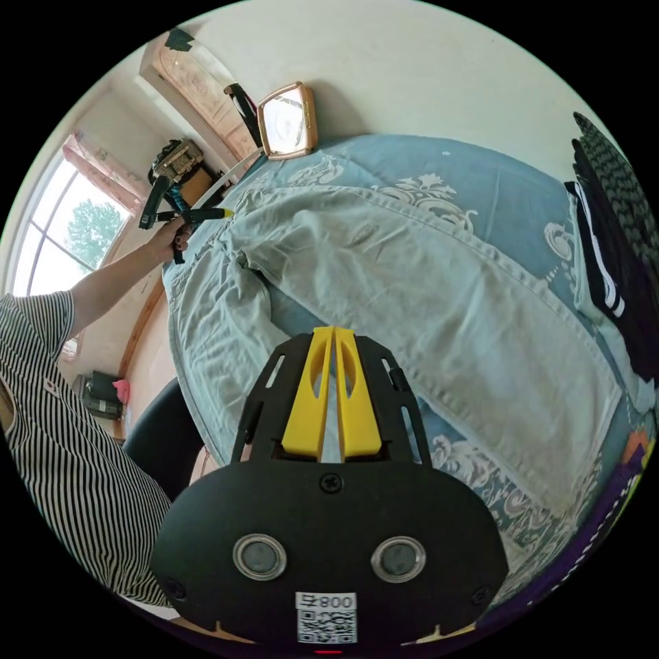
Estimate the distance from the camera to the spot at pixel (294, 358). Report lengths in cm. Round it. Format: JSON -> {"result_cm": 9}
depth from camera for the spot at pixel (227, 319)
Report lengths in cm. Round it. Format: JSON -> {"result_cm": 39}
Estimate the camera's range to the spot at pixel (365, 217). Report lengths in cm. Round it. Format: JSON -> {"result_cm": 36}
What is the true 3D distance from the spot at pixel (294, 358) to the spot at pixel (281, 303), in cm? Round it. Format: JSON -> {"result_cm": 29}
